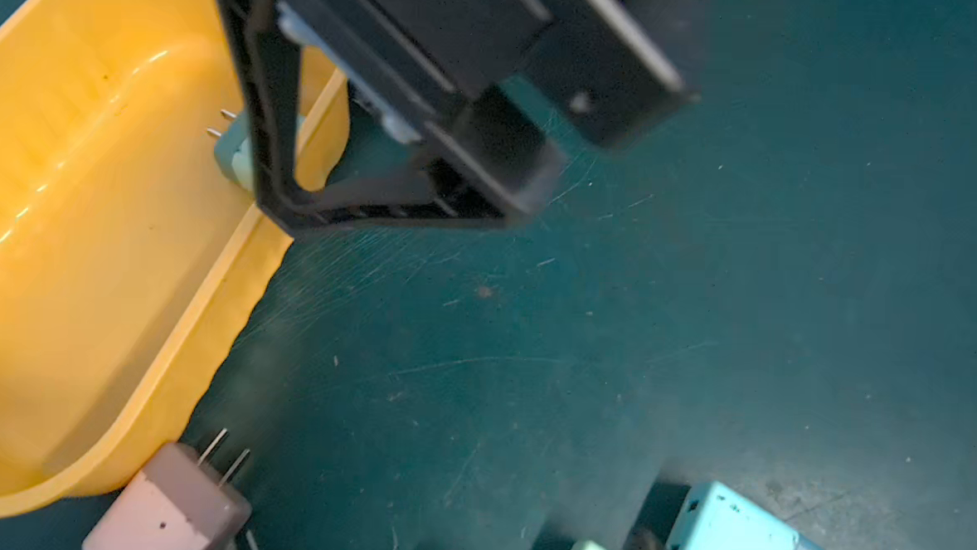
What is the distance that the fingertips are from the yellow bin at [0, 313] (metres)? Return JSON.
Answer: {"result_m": 0.25}
